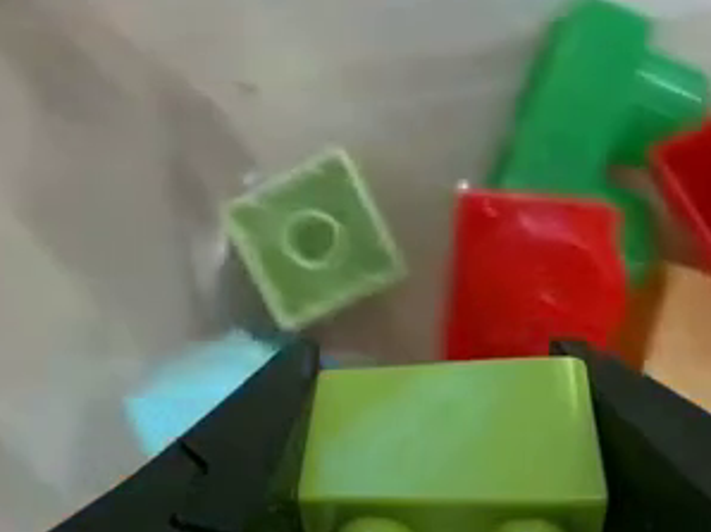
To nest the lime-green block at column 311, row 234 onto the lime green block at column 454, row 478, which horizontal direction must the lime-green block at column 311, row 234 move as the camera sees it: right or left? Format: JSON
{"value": "right"}
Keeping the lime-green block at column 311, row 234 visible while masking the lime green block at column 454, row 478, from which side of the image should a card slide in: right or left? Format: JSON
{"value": "right"}
